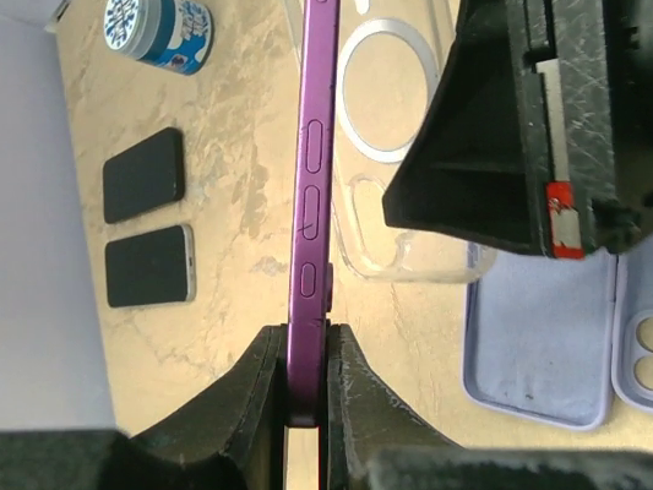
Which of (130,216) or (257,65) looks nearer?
(257,65)

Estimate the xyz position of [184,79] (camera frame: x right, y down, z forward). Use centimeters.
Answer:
(-13.2, -15.4, 49.2)

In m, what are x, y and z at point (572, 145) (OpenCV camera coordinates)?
(0.055, -0.022, 0.116)

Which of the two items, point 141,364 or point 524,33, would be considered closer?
point 524,33

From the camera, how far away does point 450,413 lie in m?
0.304

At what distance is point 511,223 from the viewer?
0.158 metres

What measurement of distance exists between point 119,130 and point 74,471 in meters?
0.593

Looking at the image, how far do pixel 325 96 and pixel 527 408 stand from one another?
8.42 inches

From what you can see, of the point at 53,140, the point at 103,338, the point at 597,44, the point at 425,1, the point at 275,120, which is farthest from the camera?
the point at 53,140

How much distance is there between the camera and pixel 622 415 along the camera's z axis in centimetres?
24.4

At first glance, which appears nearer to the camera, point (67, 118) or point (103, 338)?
point (103, 338)

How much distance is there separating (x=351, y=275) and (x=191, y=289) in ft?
0.586

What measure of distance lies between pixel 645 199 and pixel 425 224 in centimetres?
7.1

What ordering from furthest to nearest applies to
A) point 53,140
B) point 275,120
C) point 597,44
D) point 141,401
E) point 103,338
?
point 53,140 → point 103,338 → point 141,401 → point 275,120 → point 597,44

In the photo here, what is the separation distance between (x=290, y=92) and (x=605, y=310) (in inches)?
10.40

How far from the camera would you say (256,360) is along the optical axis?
0.360ft

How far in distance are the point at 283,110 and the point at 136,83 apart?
0.753ft

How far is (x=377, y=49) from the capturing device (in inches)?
13.55

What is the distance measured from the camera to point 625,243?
12.8cm

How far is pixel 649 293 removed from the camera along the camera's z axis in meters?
0.234

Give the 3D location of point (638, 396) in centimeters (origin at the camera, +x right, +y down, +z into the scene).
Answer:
(14.3, 6.9, 23.6)

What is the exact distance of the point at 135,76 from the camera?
55.2 cm

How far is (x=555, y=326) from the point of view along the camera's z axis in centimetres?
26.2
